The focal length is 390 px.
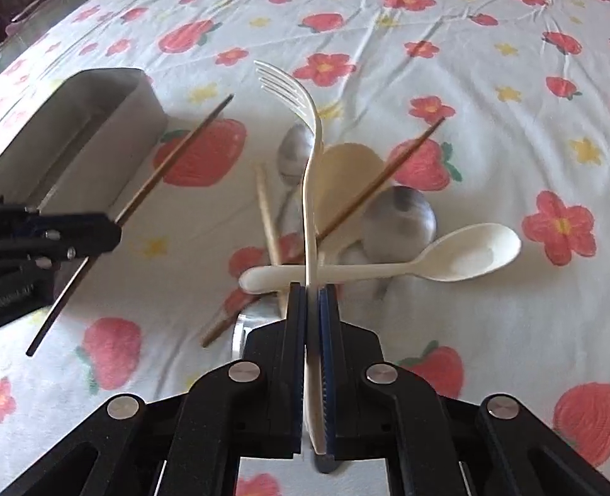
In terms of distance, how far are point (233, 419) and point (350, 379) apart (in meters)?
0.027

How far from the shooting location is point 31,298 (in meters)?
0.117

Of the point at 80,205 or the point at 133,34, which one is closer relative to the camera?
the point at 80,205

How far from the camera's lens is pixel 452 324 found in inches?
7.71

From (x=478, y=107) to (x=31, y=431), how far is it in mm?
408

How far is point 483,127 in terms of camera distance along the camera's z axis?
0.866 feet

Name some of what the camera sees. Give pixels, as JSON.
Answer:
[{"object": "tray", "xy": [88, 135]}, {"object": "white plastic fork", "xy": [310, 180]}]

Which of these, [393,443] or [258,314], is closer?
[393,443]

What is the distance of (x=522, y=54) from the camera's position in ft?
1.010

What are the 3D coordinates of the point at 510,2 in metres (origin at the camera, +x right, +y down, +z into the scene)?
(0.264, -0.302, 0.368)

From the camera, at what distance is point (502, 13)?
353mm

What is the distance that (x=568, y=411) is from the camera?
157 mm

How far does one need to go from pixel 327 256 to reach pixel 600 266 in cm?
17.4

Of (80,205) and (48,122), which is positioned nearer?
(80,205)

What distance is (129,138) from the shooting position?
277 mm

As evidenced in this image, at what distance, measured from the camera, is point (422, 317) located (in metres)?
0.200

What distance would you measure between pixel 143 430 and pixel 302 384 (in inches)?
1.47

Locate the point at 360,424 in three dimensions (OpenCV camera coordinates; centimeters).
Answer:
(1.1, 3.7, 7.4)
